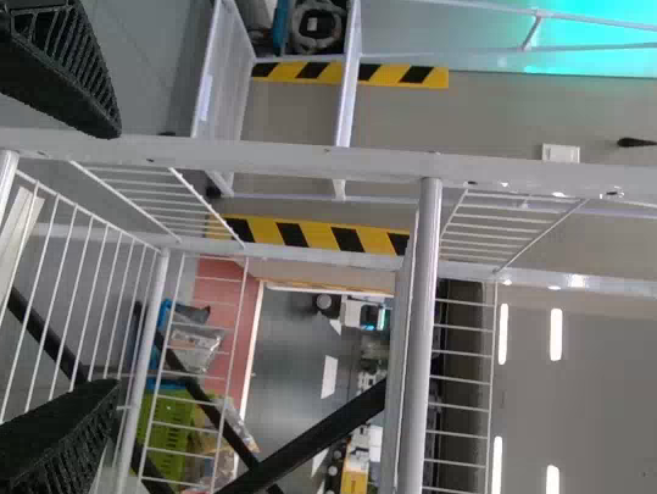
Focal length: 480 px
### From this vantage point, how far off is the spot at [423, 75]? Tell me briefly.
Looks like 1.74 m.

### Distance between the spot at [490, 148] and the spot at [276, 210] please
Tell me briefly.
0.75 m

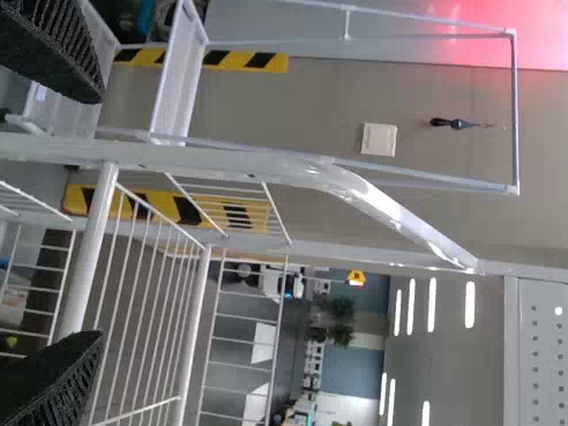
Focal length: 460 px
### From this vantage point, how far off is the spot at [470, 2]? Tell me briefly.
Looks like 1.80 m.

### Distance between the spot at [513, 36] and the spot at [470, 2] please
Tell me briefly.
0.40 m

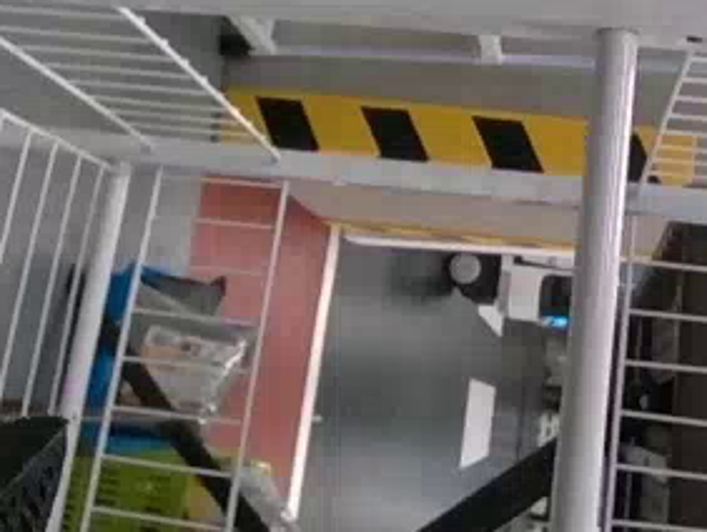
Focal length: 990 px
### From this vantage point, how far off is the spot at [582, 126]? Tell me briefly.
Looks like 1.56 m.

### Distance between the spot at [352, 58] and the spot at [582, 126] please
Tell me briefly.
0.41 m

